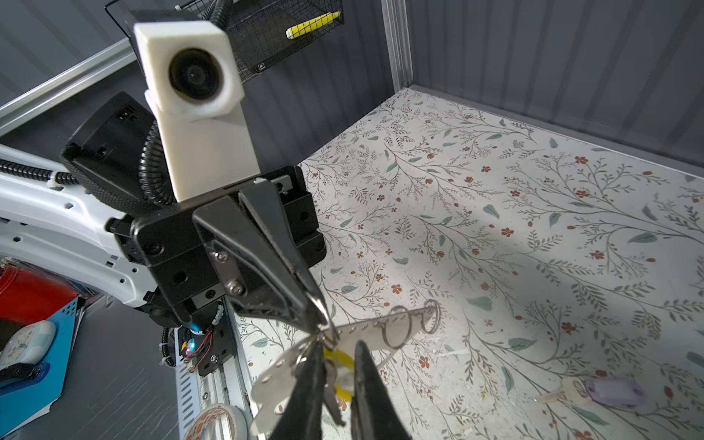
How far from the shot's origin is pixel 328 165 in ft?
2.186

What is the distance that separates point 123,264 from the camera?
348 millimetres

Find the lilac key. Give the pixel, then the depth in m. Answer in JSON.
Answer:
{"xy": [613, 393], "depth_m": 0.262}

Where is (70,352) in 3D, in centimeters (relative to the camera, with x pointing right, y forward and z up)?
(-61.8, 56.2, -29.1)

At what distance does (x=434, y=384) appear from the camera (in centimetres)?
31.8

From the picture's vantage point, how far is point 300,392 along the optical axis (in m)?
0.069

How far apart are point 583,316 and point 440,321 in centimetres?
16.9

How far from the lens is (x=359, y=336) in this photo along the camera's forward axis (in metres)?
0.106

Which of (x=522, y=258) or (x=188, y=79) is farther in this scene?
(x=522, y=258)

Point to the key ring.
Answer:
(409,328)

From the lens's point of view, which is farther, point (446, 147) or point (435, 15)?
point (435, 15)

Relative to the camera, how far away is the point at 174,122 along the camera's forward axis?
0.380 ft

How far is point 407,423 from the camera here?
304 millimetres

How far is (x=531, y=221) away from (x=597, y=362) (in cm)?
19.0

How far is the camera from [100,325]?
58.8 centimetres

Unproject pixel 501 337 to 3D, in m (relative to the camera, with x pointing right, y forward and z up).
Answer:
(0.212, 0.324, -0.149)

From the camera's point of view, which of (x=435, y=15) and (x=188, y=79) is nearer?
(x=188, y=79)

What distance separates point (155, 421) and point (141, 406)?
48 millimetres

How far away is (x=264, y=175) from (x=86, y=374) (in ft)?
2.229

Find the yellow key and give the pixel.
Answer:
(340, 358)
